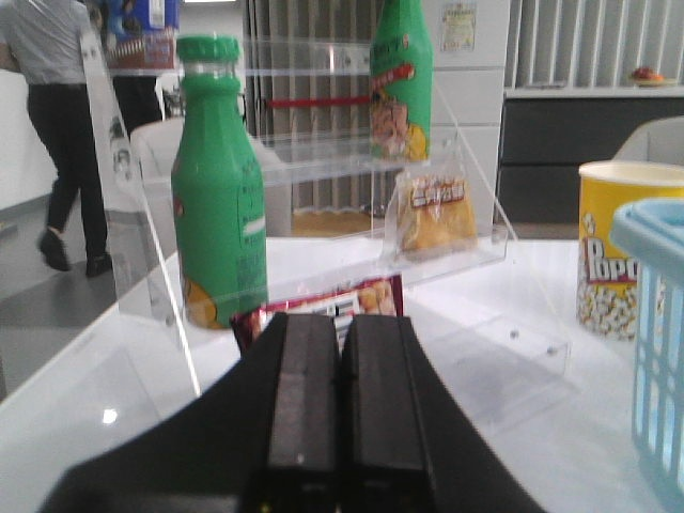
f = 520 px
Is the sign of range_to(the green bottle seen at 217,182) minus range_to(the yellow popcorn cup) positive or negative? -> negative
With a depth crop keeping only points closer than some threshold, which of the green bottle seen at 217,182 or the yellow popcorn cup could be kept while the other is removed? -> the green bottle
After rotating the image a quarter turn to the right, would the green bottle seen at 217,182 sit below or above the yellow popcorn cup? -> above
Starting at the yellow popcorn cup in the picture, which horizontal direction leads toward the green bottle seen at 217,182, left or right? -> left
